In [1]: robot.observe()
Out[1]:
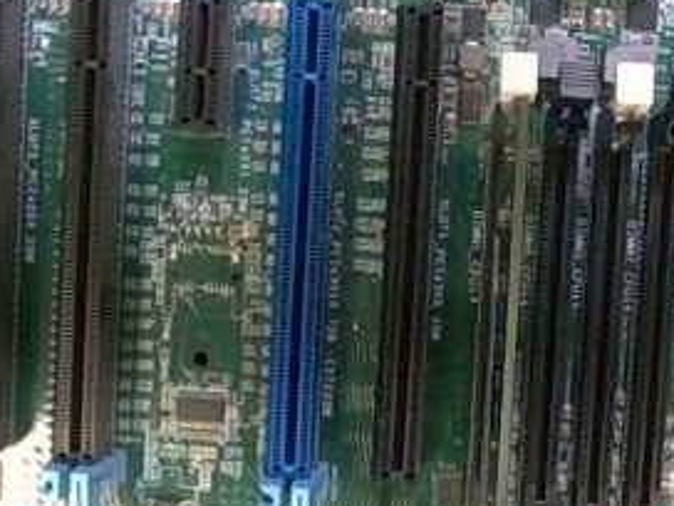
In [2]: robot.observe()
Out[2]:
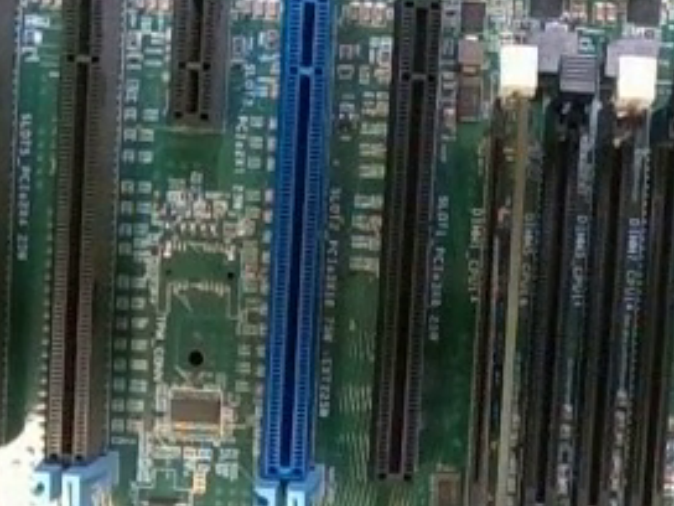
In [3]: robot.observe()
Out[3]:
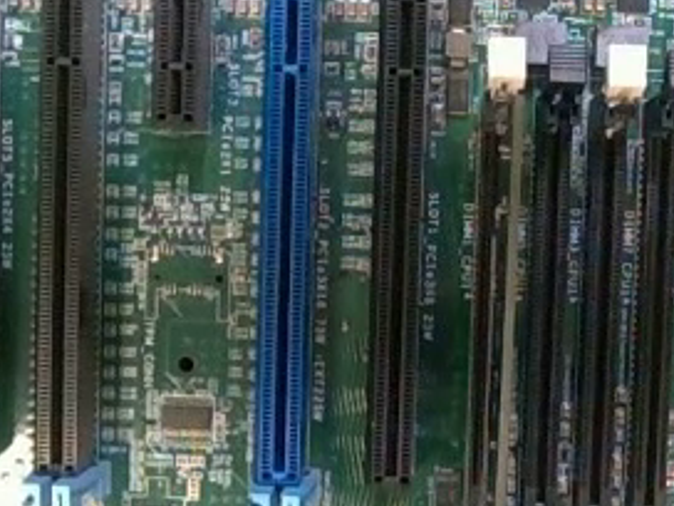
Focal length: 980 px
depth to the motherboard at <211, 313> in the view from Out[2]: 19 cm
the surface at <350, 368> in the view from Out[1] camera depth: 19 cm
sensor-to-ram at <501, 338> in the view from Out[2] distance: 18 cm
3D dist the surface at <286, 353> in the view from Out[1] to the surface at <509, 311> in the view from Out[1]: 4 cm
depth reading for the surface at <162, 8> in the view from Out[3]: 18 cm
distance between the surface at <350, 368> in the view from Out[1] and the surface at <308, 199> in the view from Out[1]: 3 cm
